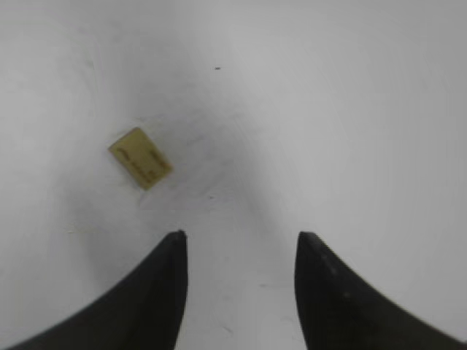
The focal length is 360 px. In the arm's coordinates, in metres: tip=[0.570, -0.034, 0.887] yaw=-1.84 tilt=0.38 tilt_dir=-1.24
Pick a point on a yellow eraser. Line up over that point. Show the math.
Yellow eraser: pixel (135, 151)
Where the gripper would land: (181, 189)
Offset right in the picture ≈ -0.028 m
Offset up in the picture ≈ 0.026 m
Picture right, in the arm's axes = (cos(yaw), sin(yaw)) = (cos(-1.84), sin(-1.84)) = (-0.266, -0.964)
Picture up, in the arm's axes = (-sin(yaw), cos(yaw)) = (0.964, -0.266)
Move = offset right · picture right + offset up · picture up = -0.028 · (-0.266, -0.964) + 0.026 · (0.964, -0.266) = (0.033, 0.020) m
Target = tip + move = (0.570, -0.034) + (0.033, 0.020) = (0.603, -0.014) m
Distance to move = √(0.033² + 0.020²) = 0.039 m
Lined up already (within 0.02 m)? 0.039 ≥ 0.02, so no
